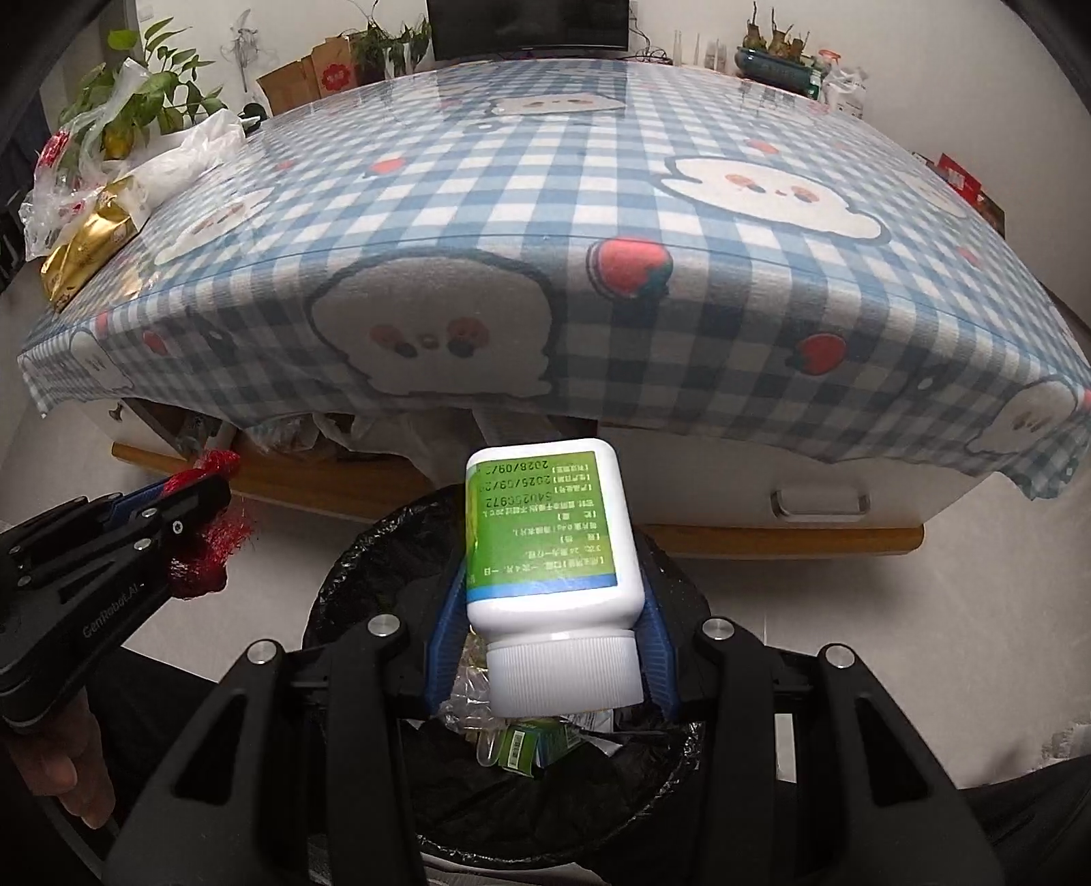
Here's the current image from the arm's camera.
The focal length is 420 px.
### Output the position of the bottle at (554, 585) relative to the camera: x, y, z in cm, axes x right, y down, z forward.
(0.0, 3.0, 8.6)

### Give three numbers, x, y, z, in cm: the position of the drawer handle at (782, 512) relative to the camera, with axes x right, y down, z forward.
(18.1, 5.5, 30.1)

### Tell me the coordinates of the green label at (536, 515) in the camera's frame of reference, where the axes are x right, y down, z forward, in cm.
(-0.5, 1.6, 9.5)

